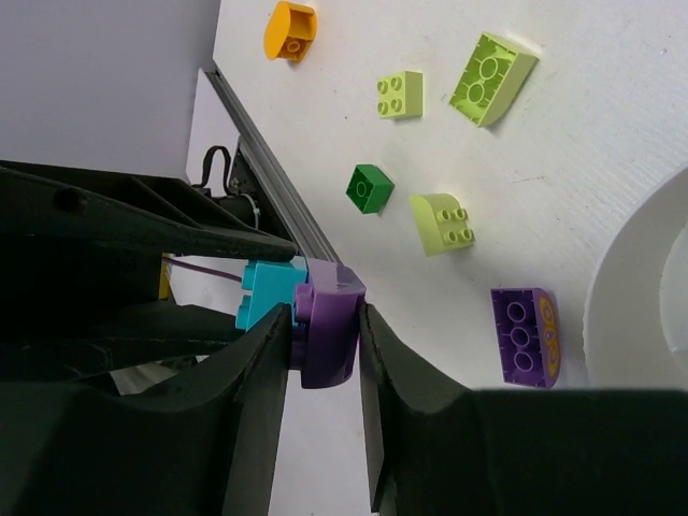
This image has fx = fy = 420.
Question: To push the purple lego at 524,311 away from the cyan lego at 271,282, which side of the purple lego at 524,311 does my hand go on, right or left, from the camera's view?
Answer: left

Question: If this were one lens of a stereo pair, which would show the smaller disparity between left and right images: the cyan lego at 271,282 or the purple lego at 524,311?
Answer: the purple lego

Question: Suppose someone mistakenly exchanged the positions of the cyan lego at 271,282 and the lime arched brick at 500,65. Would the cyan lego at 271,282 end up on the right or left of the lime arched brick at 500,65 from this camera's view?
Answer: right

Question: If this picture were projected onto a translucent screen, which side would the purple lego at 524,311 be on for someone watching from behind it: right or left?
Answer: left

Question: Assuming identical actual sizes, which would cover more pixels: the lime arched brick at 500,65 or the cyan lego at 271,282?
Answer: the cyan lego

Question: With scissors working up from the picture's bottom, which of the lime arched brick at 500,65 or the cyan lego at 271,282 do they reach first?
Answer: the cyan lego

